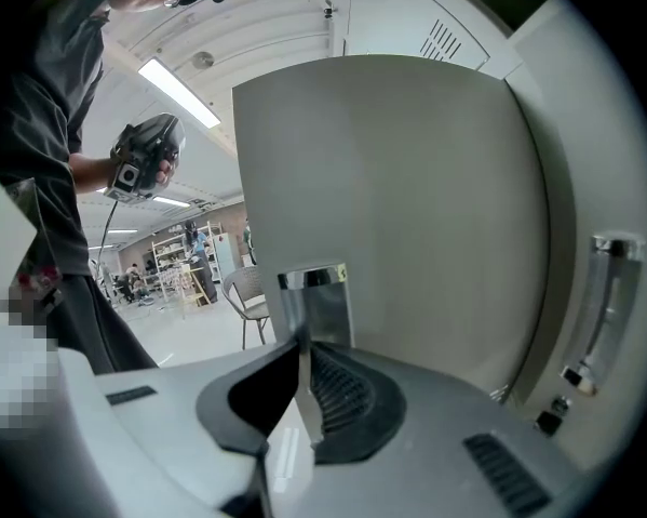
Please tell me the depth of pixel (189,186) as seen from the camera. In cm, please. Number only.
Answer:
341
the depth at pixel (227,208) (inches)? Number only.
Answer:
188
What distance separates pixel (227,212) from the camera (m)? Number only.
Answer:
4.81
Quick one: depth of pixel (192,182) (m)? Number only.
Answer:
3.25
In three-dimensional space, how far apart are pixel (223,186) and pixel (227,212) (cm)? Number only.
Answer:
97
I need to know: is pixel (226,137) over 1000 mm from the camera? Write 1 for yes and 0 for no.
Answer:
1
